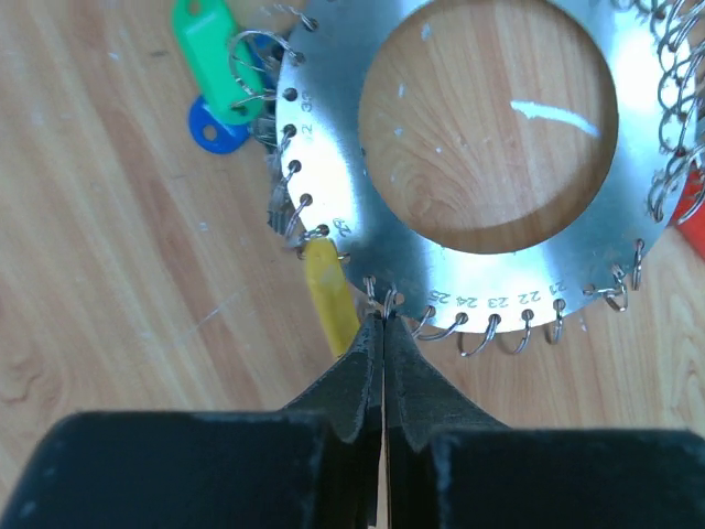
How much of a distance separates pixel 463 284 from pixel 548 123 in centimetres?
6.6

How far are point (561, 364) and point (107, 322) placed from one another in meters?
0.193

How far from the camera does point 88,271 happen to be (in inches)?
8.16

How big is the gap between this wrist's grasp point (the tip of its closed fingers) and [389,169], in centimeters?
6.2

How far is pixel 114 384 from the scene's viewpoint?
22.1cm

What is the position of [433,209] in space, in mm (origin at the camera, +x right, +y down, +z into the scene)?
(31, -21, 180)

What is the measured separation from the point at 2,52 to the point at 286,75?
11.0cm

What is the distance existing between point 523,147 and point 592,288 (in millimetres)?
59

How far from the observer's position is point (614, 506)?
2.9 cm

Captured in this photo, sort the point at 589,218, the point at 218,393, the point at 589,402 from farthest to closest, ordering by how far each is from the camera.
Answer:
1. the point at 218,393
2. the point at 589,402
3. the point at 589,218

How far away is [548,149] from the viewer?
0.168 m

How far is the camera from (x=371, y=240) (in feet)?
0.584

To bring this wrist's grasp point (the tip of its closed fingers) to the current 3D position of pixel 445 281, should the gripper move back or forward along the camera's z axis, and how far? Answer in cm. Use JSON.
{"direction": "forward", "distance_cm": 2.9}

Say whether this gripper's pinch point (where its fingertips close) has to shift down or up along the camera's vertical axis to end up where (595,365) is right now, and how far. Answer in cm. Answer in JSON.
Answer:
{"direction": "down", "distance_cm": 2.3}

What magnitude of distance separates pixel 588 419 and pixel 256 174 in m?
0.170

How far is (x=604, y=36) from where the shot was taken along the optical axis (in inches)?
6.05

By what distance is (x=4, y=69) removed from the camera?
18.9cm

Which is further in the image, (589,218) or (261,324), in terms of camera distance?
(261,324)

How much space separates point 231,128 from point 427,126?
2.84 inches

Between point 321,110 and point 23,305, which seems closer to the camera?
point 321,110

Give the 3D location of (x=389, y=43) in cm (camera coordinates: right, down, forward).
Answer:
(1.3, -7.8, 16.7)

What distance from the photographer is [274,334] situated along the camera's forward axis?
0.203 m

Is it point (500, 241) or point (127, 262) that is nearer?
point (500, 241)

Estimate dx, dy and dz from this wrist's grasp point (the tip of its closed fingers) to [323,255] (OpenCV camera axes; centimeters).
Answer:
(-2.1, -2.2, 2.8)

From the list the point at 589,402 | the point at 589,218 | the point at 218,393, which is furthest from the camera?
the point at 218,393

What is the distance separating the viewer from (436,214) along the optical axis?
0.180 metres

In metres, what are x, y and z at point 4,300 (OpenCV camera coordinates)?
(-0.150, 0.016, 0.216)
